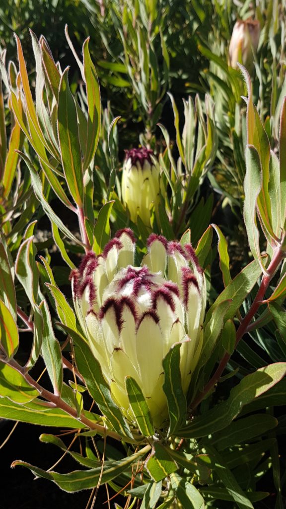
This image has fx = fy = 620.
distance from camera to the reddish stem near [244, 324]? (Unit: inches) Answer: 13.1
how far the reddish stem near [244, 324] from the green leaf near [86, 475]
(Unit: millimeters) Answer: 113
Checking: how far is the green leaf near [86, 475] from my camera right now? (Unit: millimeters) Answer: 316
